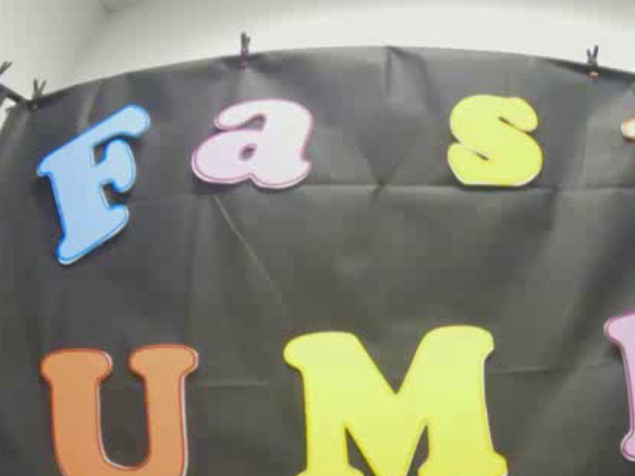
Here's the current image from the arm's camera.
<question>Checking: how far is pixel (82, 300) from my camera right now?</question>
<answer>84.9 cm.</answer>
<question>For this image, determine the depth of pixel (178, 350).</question>
<answer>79.1 cm.</answer>
<question>Please compare pixel (567, 11) and pixel (489, 151) and say which is nearer to the camera.</question>
<answer>Pixel (489, 151).</answer>
<question>What's the depth to pixel (582, 44)?</question>
<answer>109.8 cm.</answer>
<question>Depth to pixel (628, 333), please.</question>
<answer>70.5 cm.</answer>
